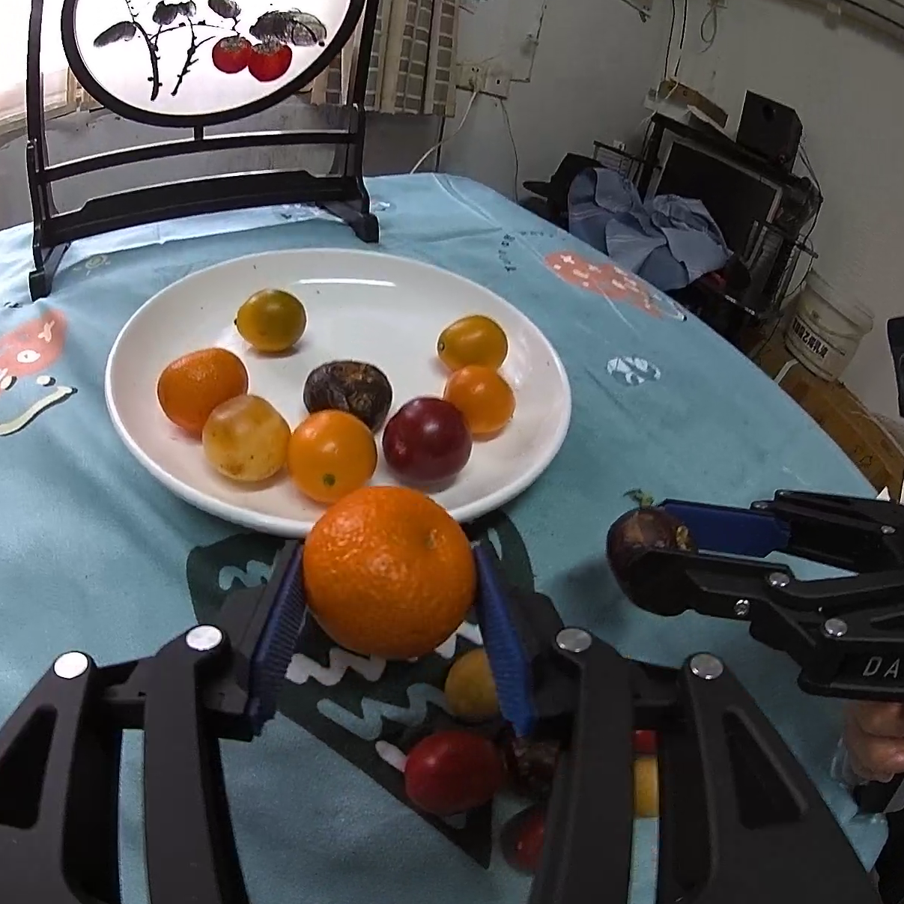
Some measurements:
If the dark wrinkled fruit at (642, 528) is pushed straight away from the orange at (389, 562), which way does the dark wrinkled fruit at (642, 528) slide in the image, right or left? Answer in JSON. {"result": "right"}
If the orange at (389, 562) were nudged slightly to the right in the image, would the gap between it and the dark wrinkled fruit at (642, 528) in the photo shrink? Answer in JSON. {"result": "yes"}
